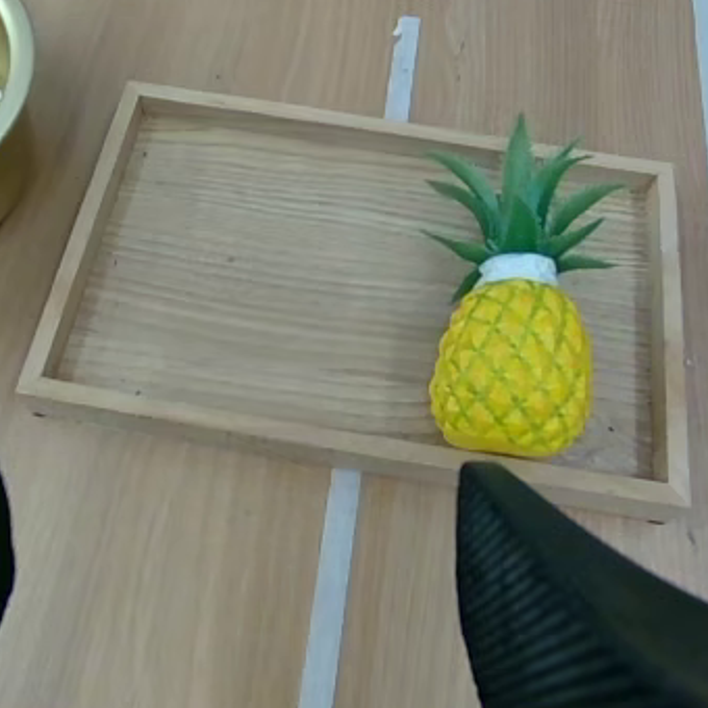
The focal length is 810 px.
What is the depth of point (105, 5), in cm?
43.8
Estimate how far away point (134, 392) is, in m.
0.329
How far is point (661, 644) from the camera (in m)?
0.065
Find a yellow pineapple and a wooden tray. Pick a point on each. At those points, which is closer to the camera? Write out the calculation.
Yellow pineapple: at (511, 388), depth ≈ 27.6 cm
Wooden tray: at (250, 294), depth ≈ 35.1 cm
Compare the depths: 27.6 < 35.1
Closer to the camera: yellow pineapple
